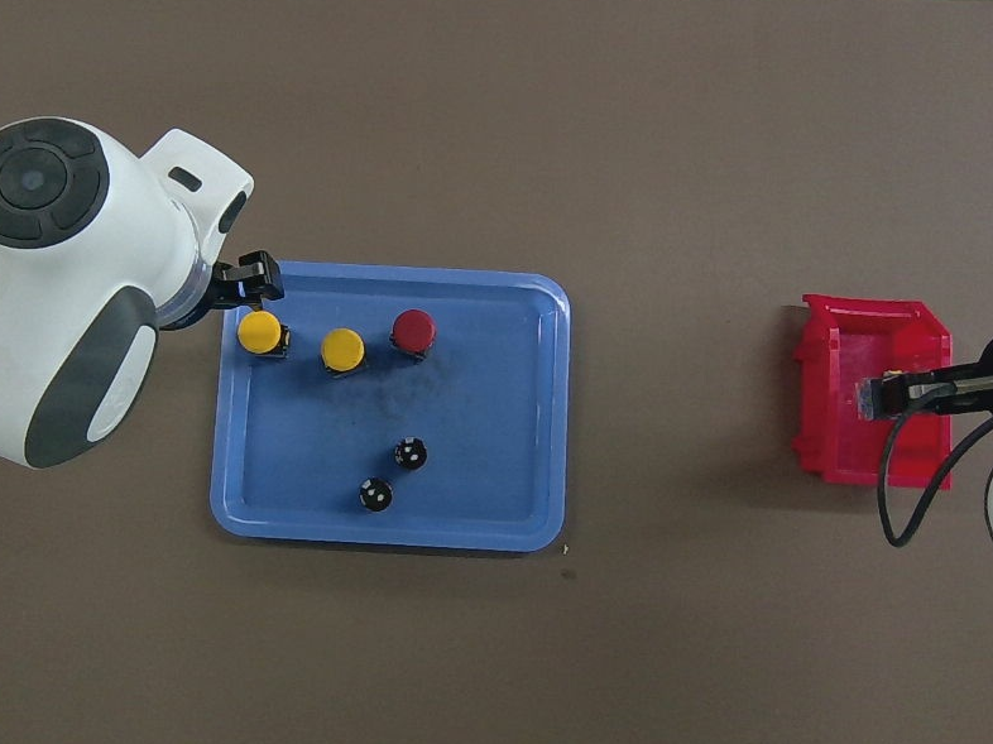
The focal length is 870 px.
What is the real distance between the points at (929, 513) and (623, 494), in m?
0.292
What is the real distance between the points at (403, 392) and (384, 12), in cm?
39.3
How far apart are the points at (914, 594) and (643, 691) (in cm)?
28.0
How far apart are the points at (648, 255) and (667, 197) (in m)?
0.063
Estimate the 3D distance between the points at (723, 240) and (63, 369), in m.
0.672
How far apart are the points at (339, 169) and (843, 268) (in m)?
0.518
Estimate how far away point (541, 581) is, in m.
0.838
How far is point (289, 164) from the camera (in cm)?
88.0
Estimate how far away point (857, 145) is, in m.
0.880
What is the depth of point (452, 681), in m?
0.818
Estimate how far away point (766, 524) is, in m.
0.841
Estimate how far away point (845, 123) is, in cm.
88.4
